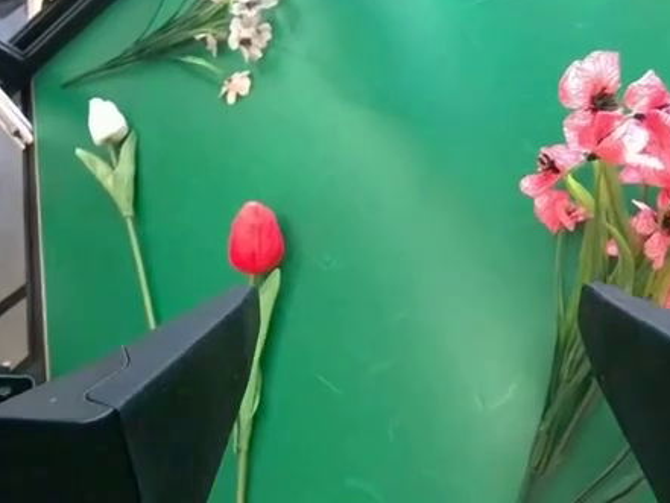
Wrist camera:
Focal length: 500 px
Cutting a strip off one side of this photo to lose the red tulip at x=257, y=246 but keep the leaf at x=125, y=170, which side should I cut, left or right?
right
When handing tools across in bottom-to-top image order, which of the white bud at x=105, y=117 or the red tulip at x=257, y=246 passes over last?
the white bud
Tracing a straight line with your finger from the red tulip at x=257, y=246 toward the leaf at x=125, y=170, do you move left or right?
left
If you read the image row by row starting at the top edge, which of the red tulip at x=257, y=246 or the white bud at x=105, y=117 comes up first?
the white bud
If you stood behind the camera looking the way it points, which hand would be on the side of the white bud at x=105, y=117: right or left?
left
